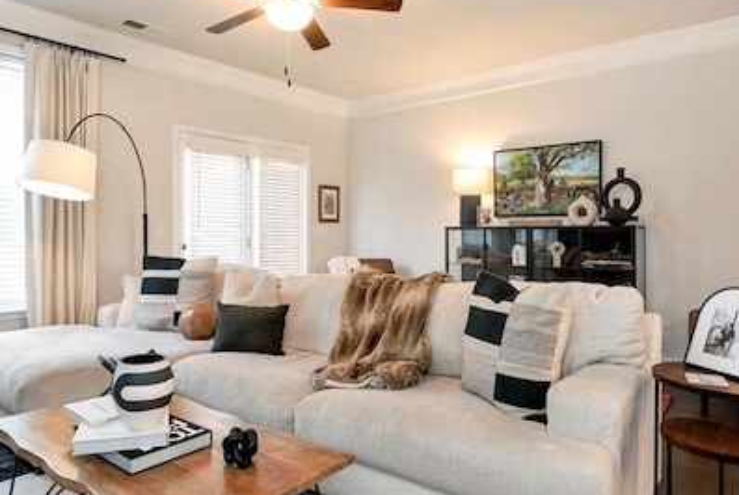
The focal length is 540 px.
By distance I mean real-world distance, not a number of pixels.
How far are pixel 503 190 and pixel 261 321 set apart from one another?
3.22 meters

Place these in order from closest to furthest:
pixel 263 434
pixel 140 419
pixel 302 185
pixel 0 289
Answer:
1. pixel 140 419
2. pixel 263 434
3. pixel 0 289
4. pixel 302 185

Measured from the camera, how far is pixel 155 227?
4.60 meters

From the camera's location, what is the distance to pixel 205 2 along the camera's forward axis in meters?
3.62

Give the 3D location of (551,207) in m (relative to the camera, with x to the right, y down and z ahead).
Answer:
(1.67, -0.38, 5.20)

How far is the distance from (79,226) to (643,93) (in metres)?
4.76

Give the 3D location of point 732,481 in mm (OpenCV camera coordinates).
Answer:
(1711, 1109, 2820)

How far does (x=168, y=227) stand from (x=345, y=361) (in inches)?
109

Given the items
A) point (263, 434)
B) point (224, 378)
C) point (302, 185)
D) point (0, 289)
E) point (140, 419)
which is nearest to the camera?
point (140, 419)

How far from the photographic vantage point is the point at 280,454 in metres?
1.73

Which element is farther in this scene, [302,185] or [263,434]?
[302,185]

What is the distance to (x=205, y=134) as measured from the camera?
498cm

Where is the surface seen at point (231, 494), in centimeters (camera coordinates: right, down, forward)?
(-38, 67, 146)

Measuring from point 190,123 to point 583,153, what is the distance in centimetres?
361

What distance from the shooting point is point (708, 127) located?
4.54m

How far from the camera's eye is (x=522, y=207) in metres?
5.36

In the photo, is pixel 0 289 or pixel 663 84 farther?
pixel 663 84

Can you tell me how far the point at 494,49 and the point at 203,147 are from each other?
281cm

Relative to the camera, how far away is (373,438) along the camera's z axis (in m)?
2.08

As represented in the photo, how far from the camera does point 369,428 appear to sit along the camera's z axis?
6.88ft

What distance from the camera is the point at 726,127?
447cm

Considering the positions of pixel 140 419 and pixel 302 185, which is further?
pixel 302 185

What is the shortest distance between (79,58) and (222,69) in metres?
1.42
